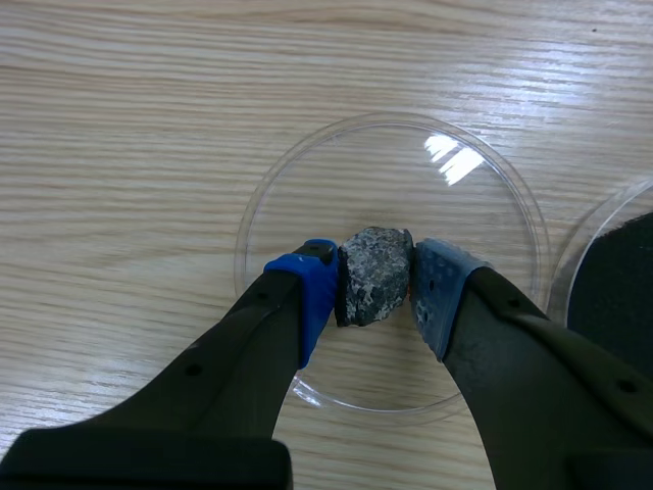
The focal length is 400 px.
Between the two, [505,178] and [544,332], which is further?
[505,178]

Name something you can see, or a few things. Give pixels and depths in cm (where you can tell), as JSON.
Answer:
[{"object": "clear empty petri dish", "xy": [306, 169]}, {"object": "grey speckled mineral", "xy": [377, 274], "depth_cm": 12.9}]

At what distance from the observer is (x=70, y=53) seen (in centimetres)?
13.5

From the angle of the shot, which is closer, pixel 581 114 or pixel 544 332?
pixel 544 332

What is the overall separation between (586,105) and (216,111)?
11.7 centimetres

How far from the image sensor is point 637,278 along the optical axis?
0.12 meters

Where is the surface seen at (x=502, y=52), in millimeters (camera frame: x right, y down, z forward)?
(54, -63, 125)

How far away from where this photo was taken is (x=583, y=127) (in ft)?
0.40

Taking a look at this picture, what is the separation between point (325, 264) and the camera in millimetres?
125

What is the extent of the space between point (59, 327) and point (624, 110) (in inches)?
7.74

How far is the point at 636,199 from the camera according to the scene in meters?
0.12

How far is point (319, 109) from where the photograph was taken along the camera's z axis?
129 mm

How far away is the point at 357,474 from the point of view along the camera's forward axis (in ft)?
0.43

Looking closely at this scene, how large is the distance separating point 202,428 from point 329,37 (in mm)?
118

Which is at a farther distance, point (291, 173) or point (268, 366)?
point (291, 173)

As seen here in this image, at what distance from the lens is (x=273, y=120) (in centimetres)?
13.0

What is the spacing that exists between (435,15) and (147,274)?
0.411ft

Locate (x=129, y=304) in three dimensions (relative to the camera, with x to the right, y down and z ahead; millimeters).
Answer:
(-68, 18, 134)
